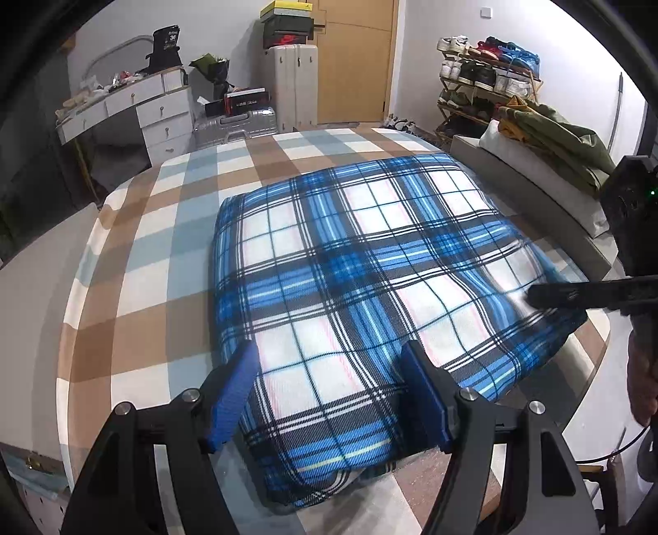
Quick one: the point at (177, 137) or the point at (363, 107), which is farther out from the camera?
A: the point at (363, 107)
B: the point at (177, 137)
A: the point at (363, 107)
Quick one: the point at (368, 110) or the point at (291, 73), which is farther out from the camera?
A: the point at (291, 73)
B: the point at (368, 110)
B: the point at (368, 110)
Quick one: the point at (242, 131) or the point at (518, 155), which is farther out from the camera?
A: the point at (518, 155)
B: the point at (242, 131)
B: the point at (242, 131)
Looking at this photo, what's the depth of the point at (370, 100)?
A: 1.93 m
B: 4.12 m
C: 8.78 m
D: 0.91 m
A: 1.93 m
Could you tell me how far apart the point at (177, 137) and the point at (291, 73) really are?
A: 0.48 m
B: 0.82 m
B: 0.82 m
